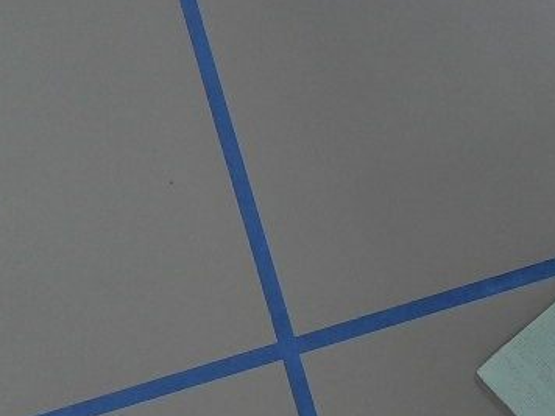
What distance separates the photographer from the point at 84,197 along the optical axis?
1.446 ft

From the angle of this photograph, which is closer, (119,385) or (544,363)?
(544,363)

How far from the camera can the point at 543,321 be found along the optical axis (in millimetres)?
393

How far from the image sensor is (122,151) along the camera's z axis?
0.444 metres

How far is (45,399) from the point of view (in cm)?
41.9

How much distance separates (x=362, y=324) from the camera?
40.7 cm

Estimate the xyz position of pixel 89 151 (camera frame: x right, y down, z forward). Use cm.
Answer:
(-11.1, -3.3, 44.6)

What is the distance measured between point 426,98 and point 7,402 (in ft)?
0.982

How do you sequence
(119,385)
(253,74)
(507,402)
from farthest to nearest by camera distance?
(253,74) > (119,385) > (507,402)

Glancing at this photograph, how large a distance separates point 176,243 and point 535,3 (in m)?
0.258

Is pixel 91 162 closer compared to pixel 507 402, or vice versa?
pixel 507 402

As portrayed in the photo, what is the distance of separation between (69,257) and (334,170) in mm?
163

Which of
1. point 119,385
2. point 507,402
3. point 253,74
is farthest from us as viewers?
point 253,74

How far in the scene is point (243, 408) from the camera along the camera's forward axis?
0.405 m

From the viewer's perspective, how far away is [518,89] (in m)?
0.424

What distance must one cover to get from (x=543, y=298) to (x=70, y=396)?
0.899 ft

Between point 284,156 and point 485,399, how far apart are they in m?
0.181

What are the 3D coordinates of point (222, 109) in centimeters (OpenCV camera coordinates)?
(-3.3, -5.8, 44.2)

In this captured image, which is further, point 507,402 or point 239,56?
point 239,56

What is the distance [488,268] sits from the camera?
40.5cm

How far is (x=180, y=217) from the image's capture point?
0.432 metres

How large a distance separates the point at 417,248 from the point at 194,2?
8.01 inches

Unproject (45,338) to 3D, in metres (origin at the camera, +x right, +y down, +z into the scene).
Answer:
(-0.133, 0.076, 0.426)
